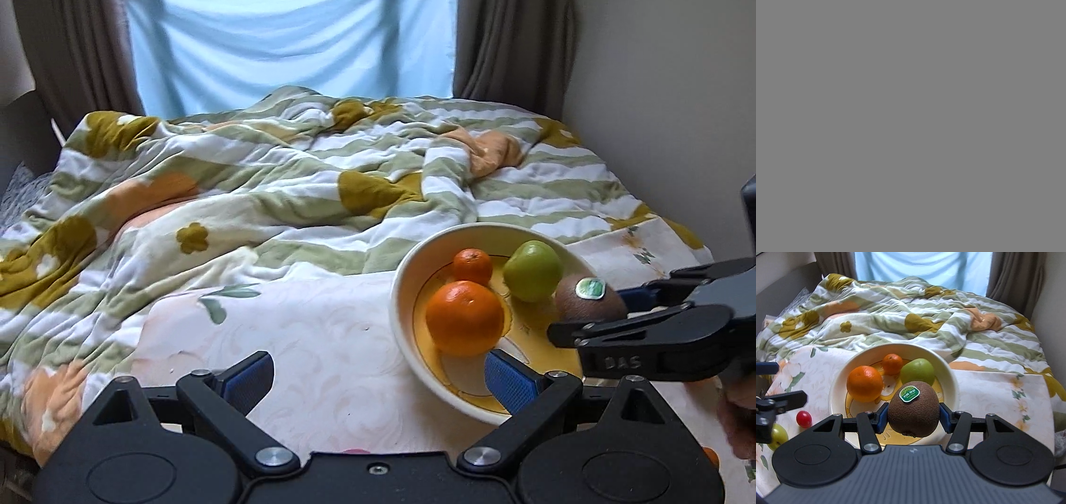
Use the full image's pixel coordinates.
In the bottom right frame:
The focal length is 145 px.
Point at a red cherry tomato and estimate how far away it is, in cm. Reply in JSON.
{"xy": [803, 418], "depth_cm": 17.6}
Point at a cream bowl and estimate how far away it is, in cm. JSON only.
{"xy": [951, 385], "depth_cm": 20.4}
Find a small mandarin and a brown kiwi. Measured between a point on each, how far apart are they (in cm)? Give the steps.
Small mandarin: at (892, 364), depth ~ 23.1 cm
Brown kiwi: at (914, 409), depth ~ 11.0 cm
Offset across the image ~ 5.3 cm
Depth offset = 23.1 - 11.0 = 12.1 cm
Straight-line distance = sqrt(offset across the image**2 + depth offset**2) = sqrt(5.3**2 + 12.1**2) = 13.2 cm
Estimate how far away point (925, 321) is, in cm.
59.1
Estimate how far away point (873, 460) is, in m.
0.05
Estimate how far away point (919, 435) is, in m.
0.11
